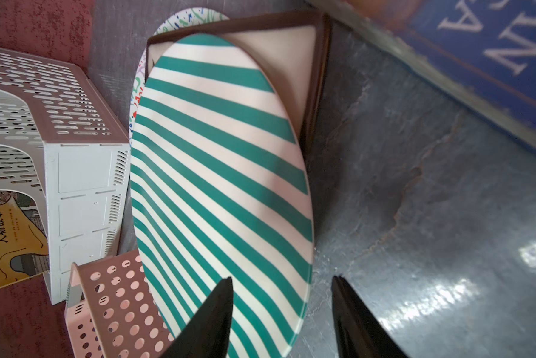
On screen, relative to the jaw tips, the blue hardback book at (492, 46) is higher.
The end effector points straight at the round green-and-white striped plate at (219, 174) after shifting 4.3cm left and 2.5cm up.
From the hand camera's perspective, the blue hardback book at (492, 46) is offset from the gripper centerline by 9.4cm up.
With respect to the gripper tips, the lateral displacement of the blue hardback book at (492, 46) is 7.8cm right.
